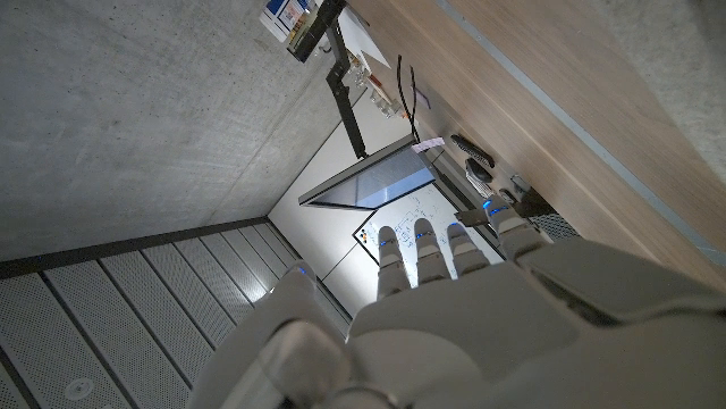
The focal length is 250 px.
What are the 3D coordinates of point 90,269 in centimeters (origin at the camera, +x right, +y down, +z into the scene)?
(-134.0, 23.7, 122.9)

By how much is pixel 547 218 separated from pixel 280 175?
2.05 m

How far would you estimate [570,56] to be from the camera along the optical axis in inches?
8.16

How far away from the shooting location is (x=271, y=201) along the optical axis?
2512 millimetres

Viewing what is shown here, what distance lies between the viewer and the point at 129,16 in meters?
0.81

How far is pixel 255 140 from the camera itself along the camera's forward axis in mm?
1677

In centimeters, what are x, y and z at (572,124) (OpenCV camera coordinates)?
(22.2, -9.1, 26.9)

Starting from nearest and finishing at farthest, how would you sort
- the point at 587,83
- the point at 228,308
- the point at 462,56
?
the point at 587,83, the point at 462,56, the point at 228,308

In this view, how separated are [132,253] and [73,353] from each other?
1.818 feet

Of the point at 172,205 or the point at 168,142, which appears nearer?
the point at 168,142

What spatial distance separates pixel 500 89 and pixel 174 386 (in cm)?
158.8

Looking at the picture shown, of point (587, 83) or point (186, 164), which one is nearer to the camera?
point (587, 83)

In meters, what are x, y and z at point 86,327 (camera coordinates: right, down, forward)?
(-1.189, 0.435, 1.078)

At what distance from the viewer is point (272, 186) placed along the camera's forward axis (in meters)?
2.31

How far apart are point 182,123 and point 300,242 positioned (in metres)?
1.55

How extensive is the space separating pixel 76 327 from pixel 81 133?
73.9cm

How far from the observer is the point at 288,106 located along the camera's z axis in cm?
167.9

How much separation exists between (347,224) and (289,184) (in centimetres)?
70.5

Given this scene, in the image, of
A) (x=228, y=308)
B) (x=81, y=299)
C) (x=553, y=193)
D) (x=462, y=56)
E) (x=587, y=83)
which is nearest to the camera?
(x=587, y=83)

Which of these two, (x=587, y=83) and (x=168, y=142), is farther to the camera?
(x=168, y=142)

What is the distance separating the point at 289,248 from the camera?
2.58m

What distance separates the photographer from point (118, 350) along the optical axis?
3.606 feet

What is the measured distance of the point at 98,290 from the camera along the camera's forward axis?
1199 mm
